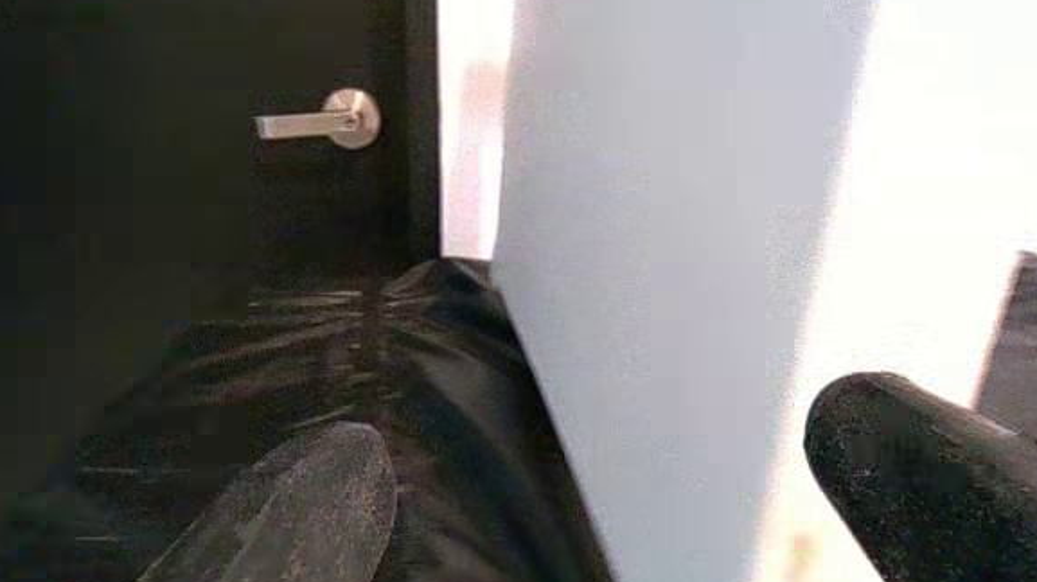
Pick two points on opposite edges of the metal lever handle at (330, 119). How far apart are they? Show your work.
Real size ~ 13.2 cm
Edge pixels: (256, 119), (380, 119)
Size in the image = 380 - 256 = 124 px
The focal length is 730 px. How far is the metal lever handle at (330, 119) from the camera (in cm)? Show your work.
Distance = focal length * real size / size in the image = 730 * 13.2 / 124 = 77.7 cm
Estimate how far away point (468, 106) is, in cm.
74.3
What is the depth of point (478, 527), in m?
0.296
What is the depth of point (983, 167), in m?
0.133
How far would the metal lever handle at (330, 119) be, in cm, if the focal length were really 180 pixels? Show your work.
Distance = focal length * real size / size in the image = 180 * 13.2 / 124 = 19.2 cm
